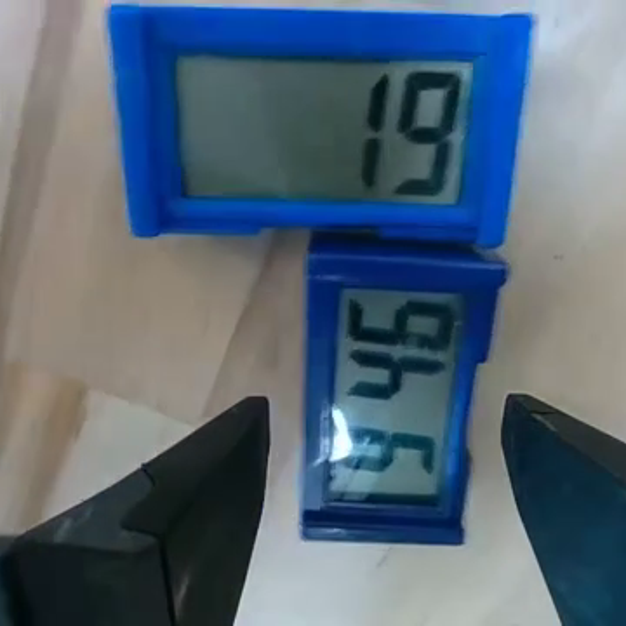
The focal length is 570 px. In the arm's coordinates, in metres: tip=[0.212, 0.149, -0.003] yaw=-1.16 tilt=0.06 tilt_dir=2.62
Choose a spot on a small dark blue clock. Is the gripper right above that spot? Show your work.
Small dark blue clock: pixel (324, 120)
Where the gripper would land: (390, 417)
Gap right in the picture ≈ -0.012 m
Gap up in the picture ≈ 0.055 m
Picture right, in the arm's axes = (cos(yaw), sin(yaw)) = (cos(-1.16), sin(-1.16)) = (0.399, -0.917)
Picture up, in the arm's axes = (-sin(yaw), cos(yaw)) = (0.917, 0.399)
Move = gap right * picture right + gap up * picture up = -0.012 * (0.399, -0.917) + 0.055 * (0.917, 0.399) = (0.046, 0.033) m
New position = tip + move = (0.212, 0.149) + (0.046, 0.033) = (0.258, 0.182) m
Distance to move = sqrt(0.046^2 + 0.033^2) = 0.057 m
Lined up (within 0.02 m)? 0.057 >= 0.02, so no
